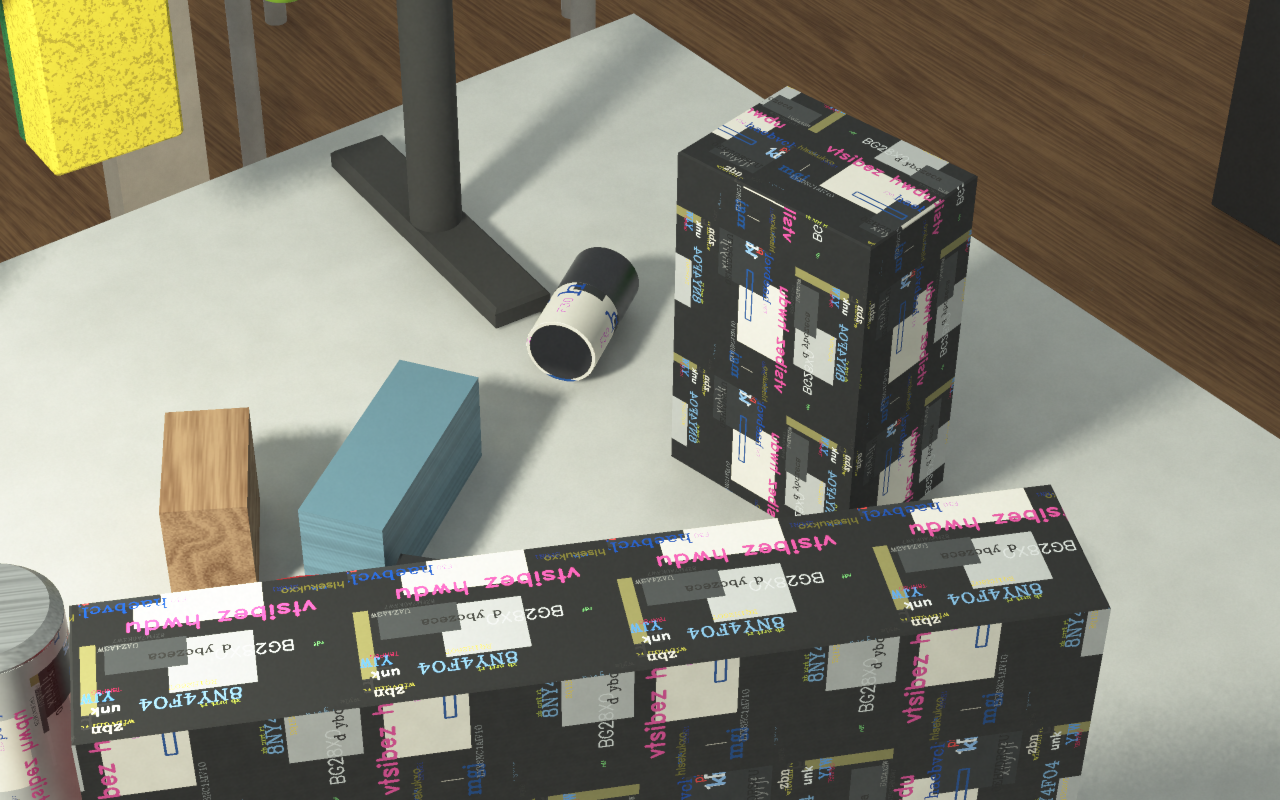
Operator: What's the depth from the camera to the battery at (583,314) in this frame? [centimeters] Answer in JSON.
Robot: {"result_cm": 109.5}
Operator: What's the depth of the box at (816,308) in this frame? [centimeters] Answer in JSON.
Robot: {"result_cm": 95.4}
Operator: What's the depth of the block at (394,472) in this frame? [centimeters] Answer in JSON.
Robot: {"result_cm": 99.1}
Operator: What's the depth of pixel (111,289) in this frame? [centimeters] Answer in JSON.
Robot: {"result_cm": 115.9}
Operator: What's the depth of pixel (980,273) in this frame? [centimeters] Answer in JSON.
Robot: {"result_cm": 117.4}
